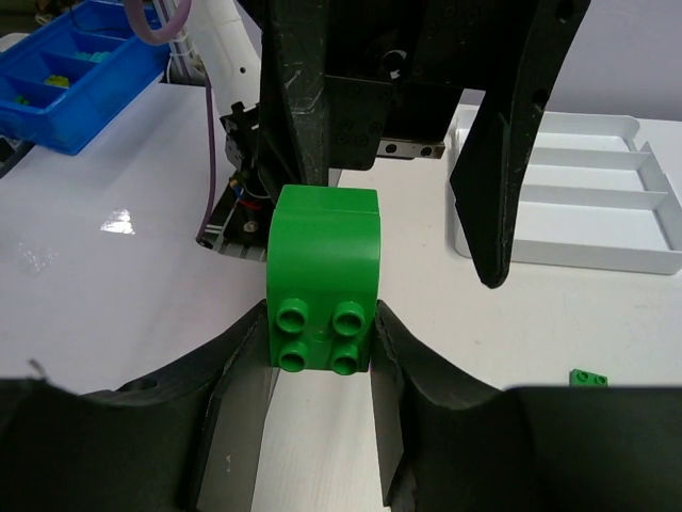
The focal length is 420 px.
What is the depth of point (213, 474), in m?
0.076
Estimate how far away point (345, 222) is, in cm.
12.1
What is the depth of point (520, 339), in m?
0.452
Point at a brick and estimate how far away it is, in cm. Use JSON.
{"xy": [323, 277], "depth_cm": 11.7}
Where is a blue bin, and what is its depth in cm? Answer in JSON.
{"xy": [75, 54], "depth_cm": 83.4}
